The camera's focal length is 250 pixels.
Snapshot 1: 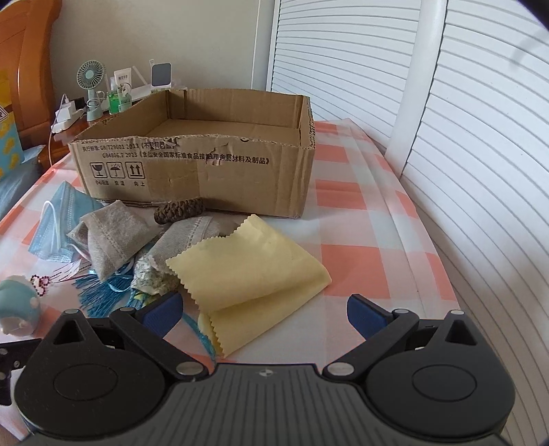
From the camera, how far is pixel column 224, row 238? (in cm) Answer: Approx. 18.1 cm
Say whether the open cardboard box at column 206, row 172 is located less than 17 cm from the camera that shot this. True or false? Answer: False
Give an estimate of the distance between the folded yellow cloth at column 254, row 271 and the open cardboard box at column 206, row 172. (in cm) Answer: Approx. 10.3 cm
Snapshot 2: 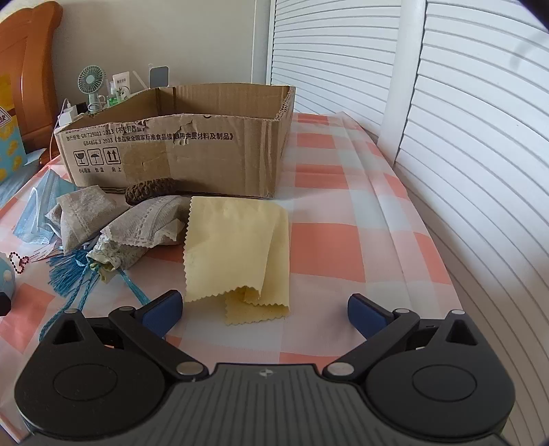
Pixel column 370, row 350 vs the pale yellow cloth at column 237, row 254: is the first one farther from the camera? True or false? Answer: False
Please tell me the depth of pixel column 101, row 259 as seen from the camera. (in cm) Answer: Approx. 13.6 cm
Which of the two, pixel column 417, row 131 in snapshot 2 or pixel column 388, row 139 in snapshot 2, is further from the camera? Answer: Pixel column 388, row 139 in snapshot 2
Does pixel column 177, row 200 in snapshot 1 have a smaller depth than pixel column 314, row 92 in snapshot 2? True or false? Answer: True
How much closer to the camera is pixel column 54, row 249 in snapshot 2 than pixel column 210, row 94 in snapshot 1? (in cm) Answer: 21.1 cm
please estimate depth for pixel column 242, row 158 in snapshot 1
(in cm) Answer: Approx. 20.3 cm
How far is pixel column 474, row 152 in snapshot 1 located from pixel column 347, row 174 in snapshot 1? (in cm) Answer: Approx. 18.5 cm
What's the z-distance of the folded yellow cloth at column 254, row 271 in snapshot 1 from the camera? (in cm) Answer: Approx. 16.7 cm
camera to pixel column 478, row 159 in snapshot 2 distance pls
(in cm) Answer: Approx. 21.3 cm
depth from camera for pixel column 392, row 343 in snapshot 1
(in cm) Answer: Approx. 6.5 cm
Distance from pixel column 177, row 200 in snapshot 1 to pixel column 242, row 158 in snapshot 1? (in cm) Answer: Approx. 8.2 cm
